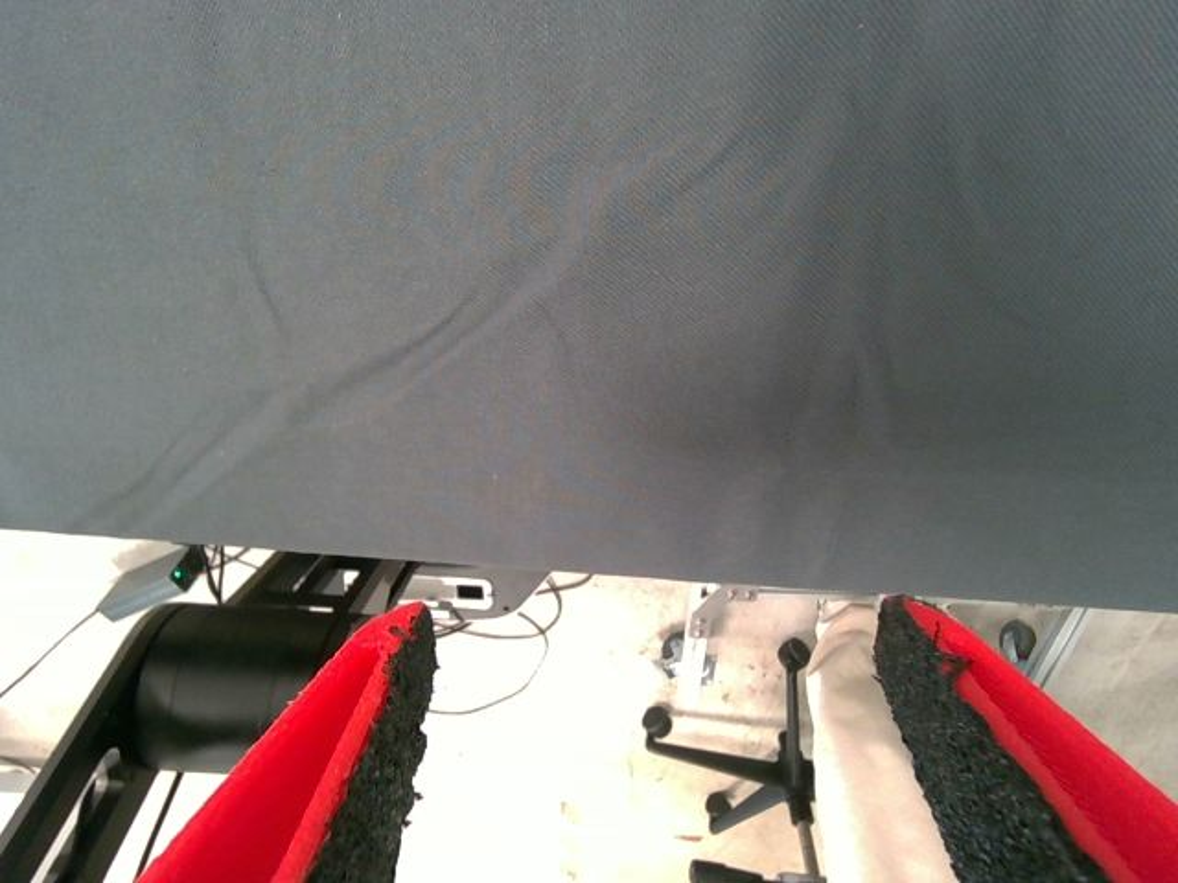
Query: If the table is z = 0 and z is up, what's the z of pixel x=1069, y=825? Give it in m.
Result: 0.139 metres.
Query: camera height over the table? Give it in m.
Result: 0.175 metres.
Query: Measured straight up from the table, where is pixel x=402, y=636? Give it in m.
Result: 0.115 metres.
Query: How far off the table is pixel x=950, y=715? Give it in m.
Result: 0.124 metres.
